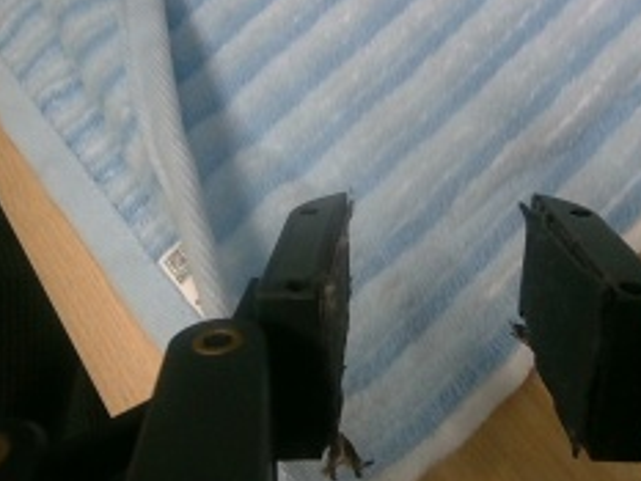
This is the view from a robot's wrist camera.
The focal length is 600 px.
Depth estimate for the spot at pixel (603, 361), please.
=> 7.3 centimeters
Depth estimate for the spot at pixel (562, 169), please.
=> 15.7 centimeters
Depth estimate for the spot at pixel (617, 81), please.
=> 16.1 centimeters
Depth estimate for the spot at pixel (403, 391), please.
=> 15.0 centimeters
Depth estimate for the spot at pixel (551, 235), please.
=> 9.1 centimeters
